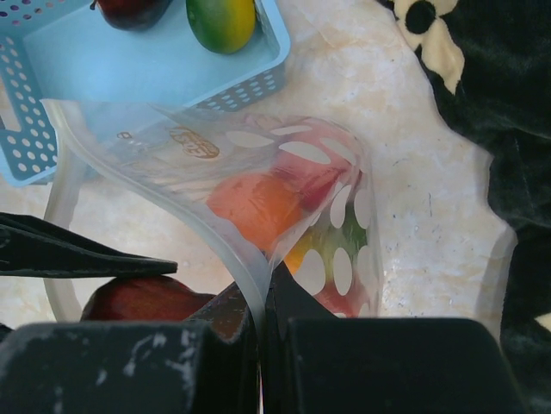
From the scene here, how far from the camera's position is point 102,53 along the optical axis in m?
0.390

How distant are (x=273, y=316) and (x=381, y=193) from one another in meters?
0.306

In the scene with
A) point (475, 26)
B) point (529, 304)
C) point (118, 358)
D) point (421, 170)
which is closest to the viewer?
point (118, 358)

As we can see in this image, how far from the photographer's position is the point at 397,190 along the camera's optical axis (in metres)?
0.358

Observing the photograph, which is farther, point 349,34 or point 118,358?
point 349,34

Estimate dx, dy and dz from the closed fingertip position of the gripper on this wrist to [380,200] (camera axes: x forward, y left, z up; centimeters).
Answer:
(21.0, -11.6, 3.0)

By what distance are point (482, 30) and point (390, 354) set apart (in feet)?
1.084

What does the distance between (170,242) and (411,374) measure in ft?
1.240

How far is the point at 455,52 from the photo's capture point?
0.312 metres

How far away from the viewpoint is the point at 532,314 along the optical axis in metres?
0.296

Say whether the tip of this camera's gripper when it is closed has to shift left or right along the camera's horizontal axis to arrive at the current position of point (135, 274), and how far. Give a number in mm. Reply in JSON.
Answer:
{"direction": "left", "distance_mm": 58}

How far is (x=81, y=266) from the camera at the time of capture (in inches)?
5.13

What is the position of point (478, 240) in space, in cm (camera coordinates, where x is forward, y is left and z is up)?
(34.9, -21.1, -3.2)

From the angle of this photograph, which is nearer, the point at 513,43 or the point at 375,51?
the point at 513,43

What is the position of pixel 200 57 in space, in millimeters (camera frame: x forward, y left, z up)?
(377, 84, 171)

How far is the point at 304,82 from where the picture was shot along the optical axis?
0.368 metres

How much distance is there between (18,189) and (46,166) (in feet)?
0.285

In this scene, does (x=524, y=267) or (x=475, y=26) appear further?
(x=524, y=267)

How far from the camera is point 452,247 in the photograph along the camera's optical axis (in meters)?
0.351

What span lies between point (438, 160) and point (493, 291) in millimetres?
147

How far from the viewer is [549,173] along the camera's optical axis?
0.274 metres

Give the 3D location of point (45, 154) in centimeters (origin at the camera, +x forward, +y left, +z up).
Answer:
(36.0, 24.8, 5.9)

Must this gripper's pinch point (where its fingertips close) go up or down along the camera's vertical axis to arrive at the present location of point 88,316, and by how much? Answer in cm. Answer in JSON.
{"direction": "down", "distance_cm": 2.4}

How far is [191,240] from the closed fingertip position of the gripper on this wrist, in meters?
0.251

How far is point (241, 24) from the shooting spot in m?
0.323

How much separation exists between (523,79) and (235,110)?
0.261 m

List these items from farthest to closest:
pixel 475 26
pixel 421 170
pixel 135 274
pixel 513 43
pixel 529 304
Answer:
1. pixel 421 170
2. pixel 529 304
3. pixel 475 26
4. pixel 513 43
5. pixel 135 274
